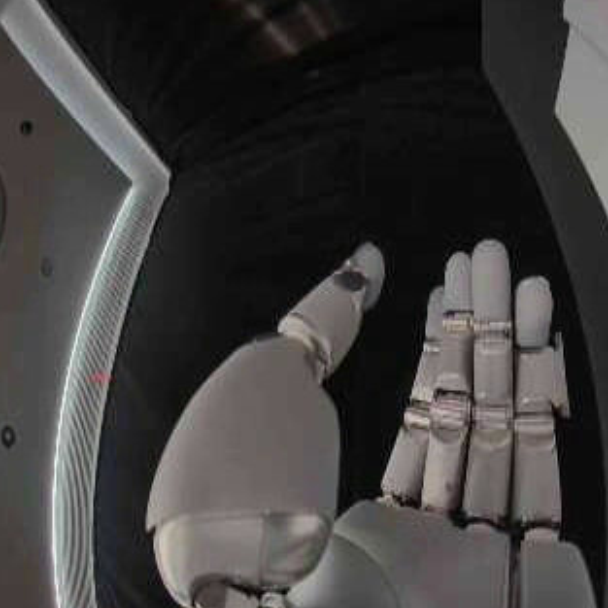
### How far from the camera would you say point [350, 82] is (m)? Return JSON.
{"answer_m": 1.109}

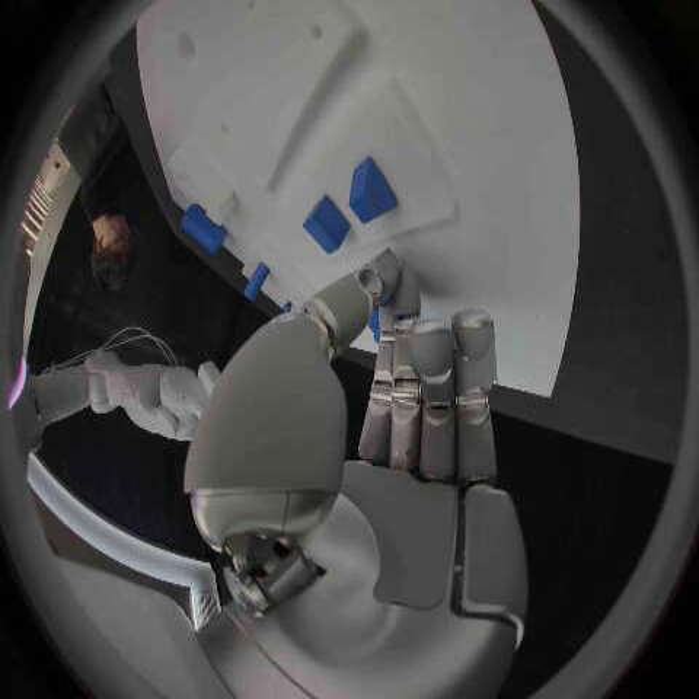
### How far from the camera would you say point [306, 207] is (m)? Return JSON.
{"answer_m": 0.118}

